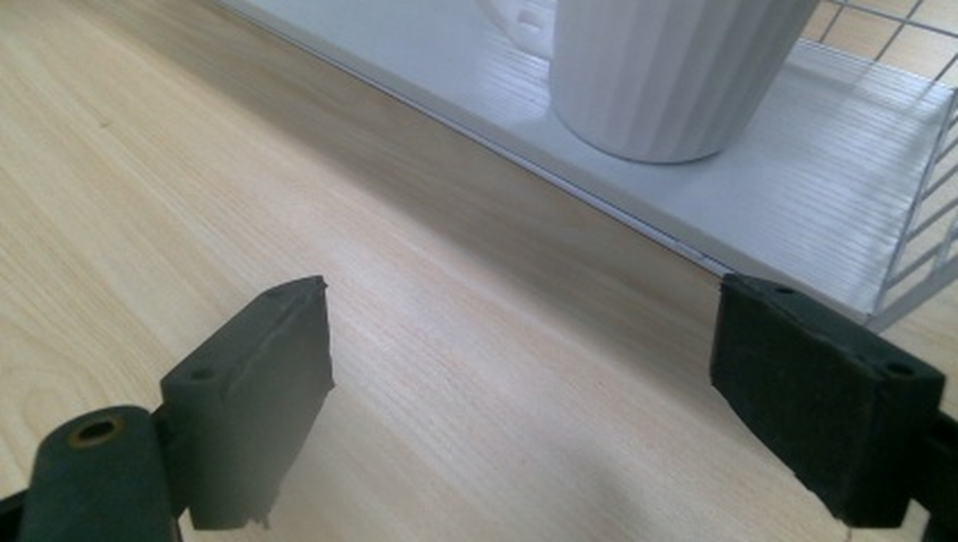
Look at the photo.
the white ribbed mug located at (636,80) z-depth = 16.1 cm
